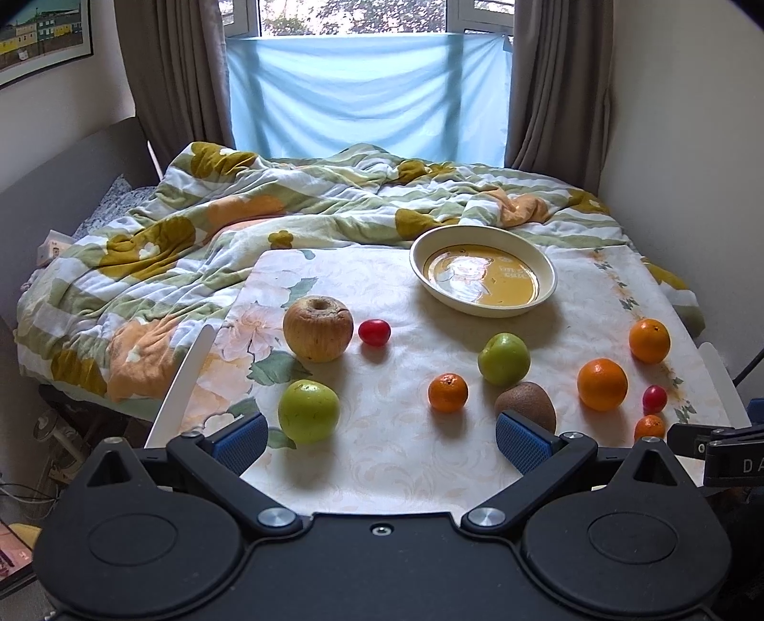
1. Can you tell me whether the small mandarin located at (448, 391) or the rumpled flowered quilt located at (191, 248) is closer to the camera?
the small mandarin
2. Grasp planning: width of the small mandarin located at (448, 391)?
37 millimetres
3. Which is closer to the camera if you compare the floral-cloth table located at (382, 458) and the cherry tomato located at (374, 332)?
the floral-cloth table
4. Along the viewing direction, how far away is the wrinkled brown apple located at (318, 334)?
324 millimetres
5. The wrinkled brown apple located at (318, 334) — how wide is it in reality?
68 millimetres
